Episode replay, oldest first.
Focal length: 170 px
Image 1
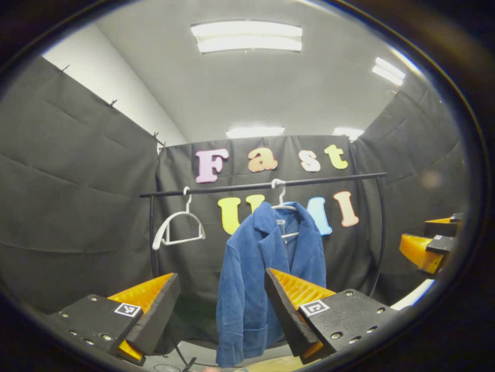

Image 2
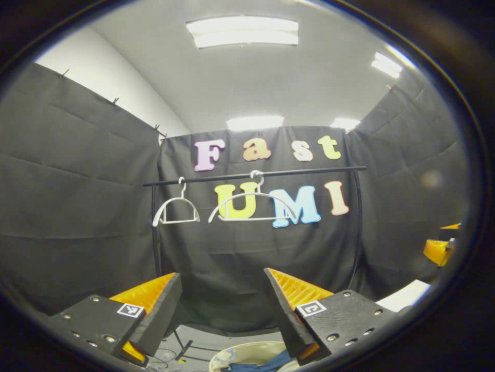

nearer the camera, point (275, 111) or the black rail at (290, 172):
black rail at (290, 172)
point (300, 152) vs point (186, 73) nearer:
point (300, 152)
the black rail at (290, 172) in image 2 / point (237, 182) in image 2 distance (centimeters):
71.1
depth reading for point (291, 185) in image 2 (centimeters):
121.1
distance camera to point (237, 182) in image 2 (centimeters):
128.6
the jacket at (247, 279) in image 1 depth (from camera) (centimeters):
35.4
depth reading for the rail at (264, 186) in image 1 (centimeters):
54.0
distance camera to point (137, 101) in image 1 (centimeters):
138.5
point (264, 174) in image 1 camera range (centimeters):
128.6
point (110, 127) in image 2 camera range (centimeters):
84.3
